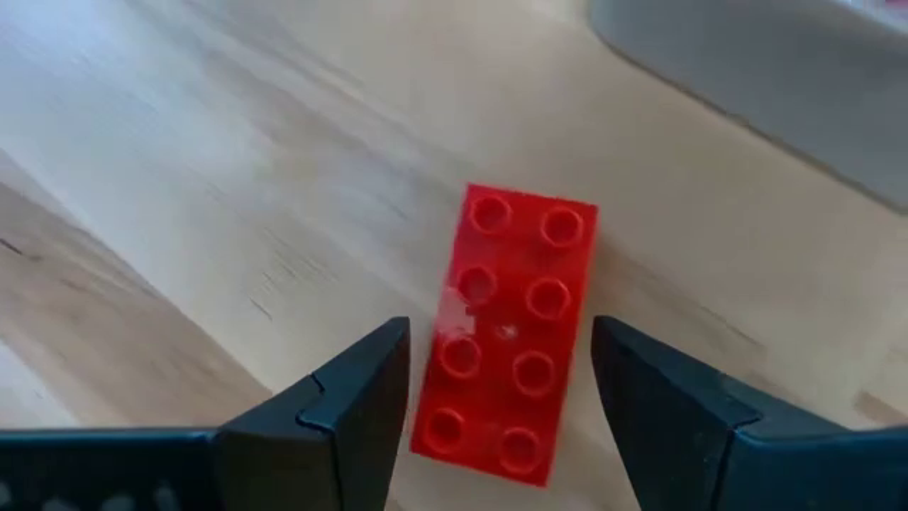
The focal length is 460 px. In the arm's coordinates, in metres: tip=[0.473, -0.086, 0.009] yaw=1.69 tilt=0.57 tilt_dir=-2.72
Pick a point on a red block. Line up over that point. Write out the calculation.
Red block: pixel (507, 337)
Where the gripper would land: (508, 335)
Gap right in the picture ≈ 0.000 m
Gap up in the picture ≈ 0.000 m
Picture right, in the arm's axes = (cos(yaw), sin(yaw)) = (cos(1.69), sin(1.69)) = (-0.119, 0.993)
Picture up, in the arm's axes = (-sin(yaw), cos(yaw)) = (-0.993, -0.119)
Move = gap right * picture right + gap up * picture up = 0.000 * (-0.119, 0.993) + 0.000 * (-0.993, -0.119) = (0.000, 0.000) m
New position = tip + move = (0.473, -0.086) + (0.000, 0.000) = (0.473, -0.086) m
Distance to move = sqrt(0.000^2 + 0.000^2) = 0.000 m
Already lined up (within 0.02 m)? 0.000 < 0.02, so yes
